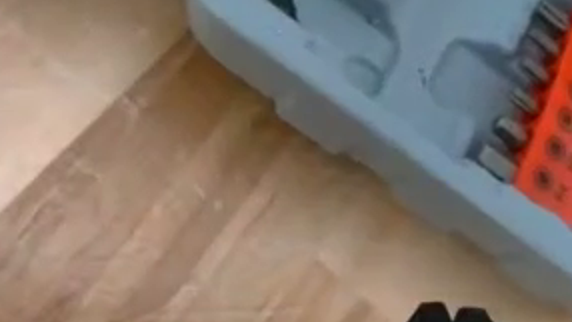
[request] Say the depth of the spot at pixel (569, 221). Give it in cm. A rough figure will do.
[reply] 12cm
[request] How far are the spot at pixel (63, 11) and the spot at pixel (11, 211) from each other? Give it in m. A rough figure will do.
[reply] 0.04m
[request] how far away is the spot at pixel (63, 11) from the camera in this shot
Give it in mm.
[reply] 121mm
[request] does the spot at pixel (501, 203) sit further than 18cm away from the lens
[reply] No
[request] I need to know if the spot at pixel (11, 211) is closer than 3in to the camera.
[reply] No
